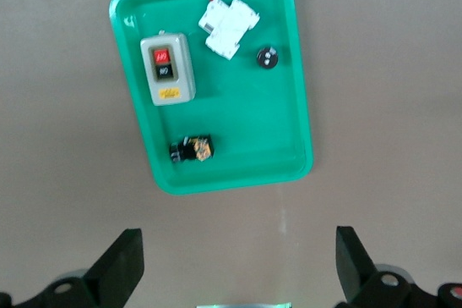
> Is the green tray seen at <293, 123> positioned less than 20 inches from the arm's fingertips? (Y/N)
Y
